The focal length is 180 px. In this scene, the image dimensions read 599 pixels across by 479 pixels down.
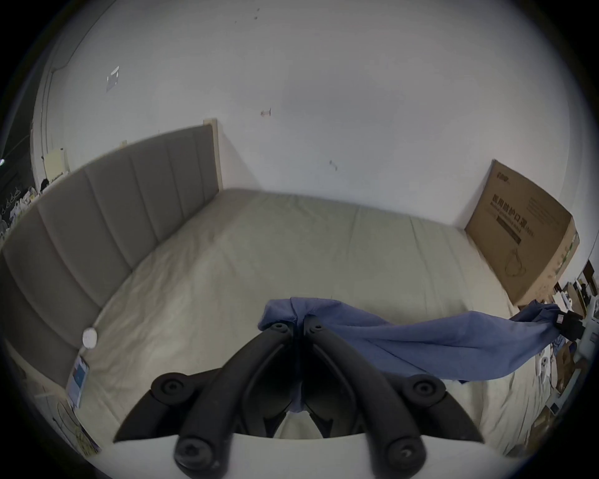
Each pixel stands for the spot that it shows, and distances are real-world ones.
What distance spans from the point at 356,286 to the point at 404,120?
0.733 m

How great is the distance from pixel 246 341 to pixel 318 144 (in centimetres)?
78.3

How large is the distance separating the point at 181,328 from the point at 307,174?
0.786 metres

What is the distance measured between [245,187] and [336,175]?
0.482 meters

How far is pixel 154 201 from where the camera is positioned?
451mm

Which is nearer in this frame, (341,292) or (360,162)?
(341,292)

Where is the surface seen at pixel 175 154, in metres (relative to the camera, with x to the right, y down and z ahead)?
(-0.455, -0.312, 0.494)

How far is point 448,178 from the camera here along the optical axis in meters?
0.666

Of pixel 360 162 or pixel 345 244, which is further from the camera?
pixel 360 162

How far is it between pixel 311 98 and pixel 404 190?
2.034ft

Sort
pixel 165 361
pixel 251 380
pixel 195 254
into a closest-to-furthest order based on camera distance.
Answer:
1. pixel 251 380
2. pixel 165 361
3. pixel 195 254

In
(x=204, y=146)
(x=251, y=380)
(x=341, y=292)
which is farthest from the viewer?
(x=204, y=146)

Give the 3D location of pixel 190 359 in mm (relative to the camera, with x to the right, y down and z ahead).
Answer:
(-212, 230, 249)

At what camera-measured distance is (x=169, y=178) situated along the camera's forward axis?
49.8cm

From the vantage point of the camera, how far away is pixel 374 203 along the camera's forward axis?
84.5 cm

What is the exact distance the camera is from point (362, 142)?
68.1 centimetres

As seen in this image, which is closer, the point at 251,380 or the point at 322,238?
the point at 251,380

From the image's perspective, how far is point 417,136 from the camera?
0.599 metres

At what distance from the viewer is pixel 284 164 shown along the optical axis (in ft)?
2.651

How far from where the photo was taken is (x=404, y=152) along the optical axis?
66.1 cm

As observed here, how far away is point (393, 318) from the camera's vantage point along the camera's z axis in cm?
35.8

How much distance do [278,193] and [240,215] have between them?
27.0cm

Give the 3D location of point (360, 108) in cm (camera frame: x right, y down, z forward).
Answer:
(25.6, -56.2, 59.0)
